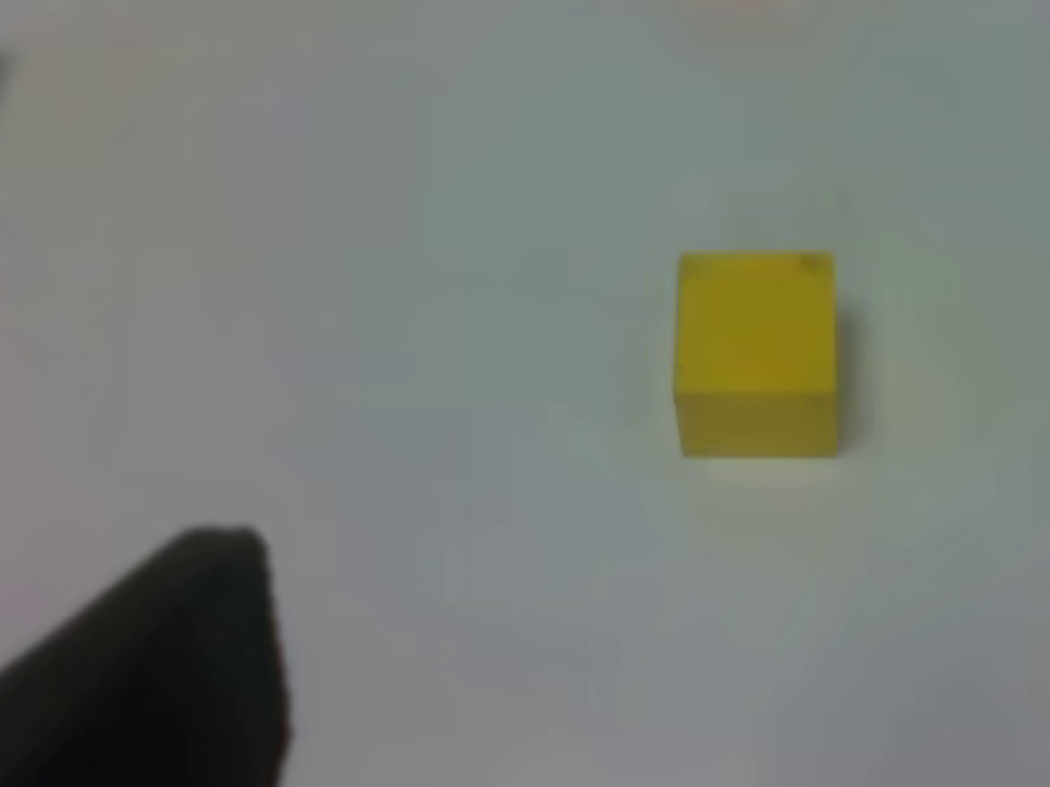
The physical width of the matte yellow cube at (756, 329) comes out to 0.038 metres.
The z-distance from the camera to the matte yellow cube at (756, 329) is 0.357 metres.
